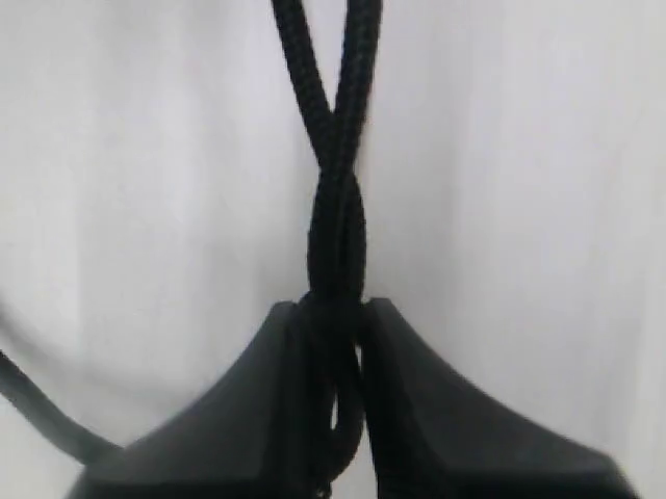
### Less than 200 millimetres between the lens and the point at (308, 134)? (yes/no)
Yes.

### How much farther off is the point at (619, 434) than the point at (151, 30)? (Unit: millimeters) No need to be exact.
Around 21 millimetres.

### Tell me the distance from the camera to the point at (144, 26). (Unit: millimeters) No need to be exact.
Around 140 millimetres.

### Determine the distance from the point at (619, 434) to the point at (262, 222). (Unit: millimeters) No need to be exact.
Around 129 millimetres.

